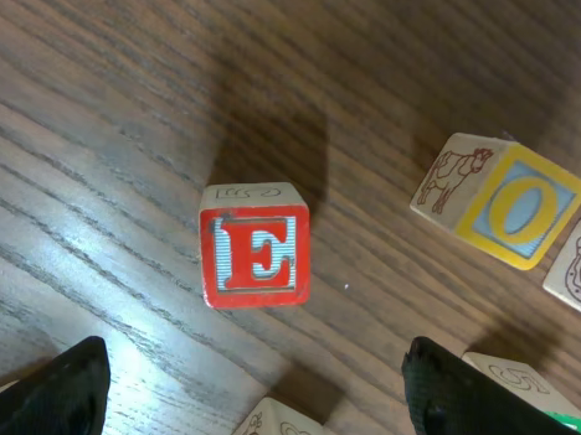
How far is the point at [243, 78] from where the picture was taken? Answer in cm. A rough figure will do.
13 centimetres
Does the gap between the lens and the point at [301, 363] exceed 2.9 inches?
yep
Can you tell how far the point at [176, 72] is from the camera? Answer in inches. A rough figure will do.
5 inches
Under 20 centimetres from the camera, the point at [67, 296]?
yep
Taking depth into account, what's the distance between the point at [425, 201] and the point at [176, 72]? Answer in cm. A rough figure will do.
9 centimetres
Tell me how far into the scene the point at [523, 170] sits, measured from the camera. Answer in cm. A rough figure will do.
12 centimetres
